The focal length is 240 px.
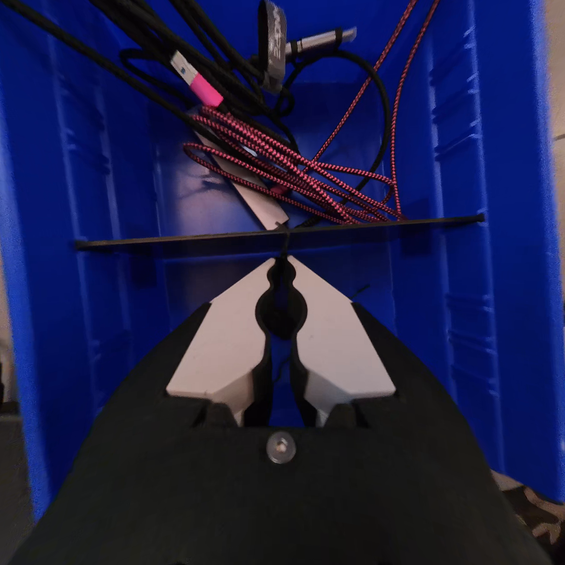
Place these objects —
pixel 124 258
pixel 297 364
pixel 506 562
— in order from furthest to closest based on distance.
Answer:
pixel 124 258 > pixel 297 364 > pixel 506 562

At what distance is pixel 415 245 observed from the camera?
175mm

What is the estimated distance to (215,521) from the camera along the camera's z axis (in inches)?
1.57

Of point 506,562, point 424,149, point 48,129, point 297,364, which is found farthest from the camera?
point 424,149

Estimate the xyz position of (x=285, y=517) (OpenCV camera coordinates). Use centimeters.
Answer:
(0.0, 4.0, 4.0)

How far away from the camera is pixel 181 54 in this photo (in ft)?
0.382

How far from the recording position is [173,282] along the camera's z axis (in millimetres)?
181

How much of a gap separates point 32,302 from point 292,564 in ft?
0.347

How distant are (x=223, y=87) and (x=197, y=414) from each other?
16.3 cm

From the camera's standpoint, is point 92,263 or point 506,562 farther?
point 92,263

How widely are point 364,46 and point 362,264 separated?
15.3cm

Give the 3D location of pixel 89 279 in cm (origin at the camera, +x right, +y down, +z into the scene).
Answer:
(-8.8, -0.1, 10.8)

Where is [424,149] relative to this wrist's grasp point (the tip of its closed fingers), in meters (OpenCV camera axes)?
(0.095, -0.073, 0.006)

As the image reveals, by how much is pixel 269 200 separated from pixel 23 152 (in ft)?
0.425

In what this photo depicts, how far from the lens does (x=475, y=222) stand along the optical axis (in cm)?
13.2

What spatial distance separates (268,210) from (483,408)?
0.186m

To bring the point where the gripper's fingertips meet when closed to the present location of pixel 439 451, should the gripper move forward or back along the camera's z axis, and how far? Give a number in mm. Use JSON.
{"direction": "back", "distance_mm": 100}

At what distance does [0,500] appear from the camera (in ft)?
0.547

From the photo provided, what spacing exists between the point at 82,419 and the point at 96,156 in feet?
0.404

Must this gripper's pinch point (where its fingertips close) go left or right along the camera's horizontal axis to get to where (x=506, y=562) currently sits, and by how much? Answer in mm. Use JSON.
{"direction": "right", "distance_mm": 34}

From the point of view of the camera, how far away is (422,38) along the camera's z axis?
14.7 centimetres

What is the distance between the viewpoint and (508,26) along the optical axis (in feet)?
0.357

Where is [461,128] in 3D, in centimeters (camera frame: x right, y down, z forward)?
(10.1, -8.8, 13.4)

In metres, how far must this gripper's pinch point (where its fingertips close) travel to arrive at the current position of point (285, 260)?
0.022

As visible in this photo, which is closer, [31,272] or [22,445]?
[31,272]

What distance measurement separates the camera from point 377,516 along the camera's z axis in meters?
0.041

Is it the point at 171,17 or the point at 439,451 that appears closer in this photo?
the point at 439,451
